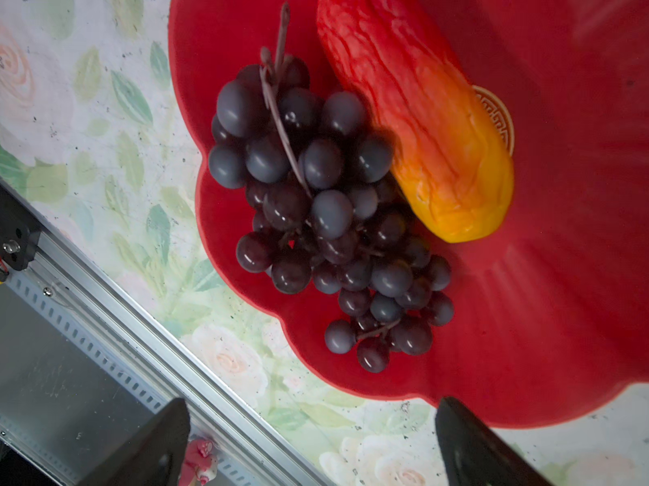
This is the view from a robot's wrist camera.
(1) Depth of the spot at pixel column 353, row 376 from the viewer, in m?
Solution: 0.153 m
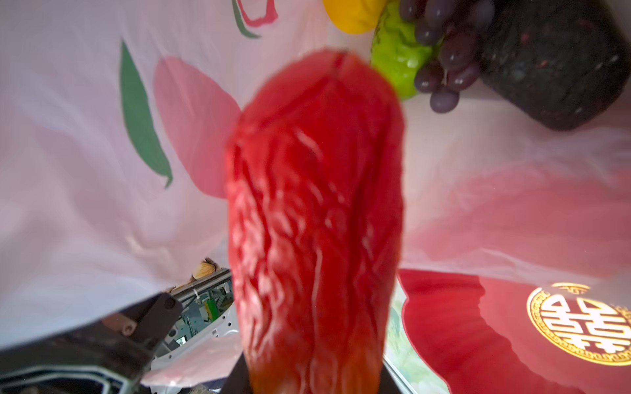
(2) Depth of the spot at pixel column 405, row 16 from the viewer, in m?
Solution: 0.145 m
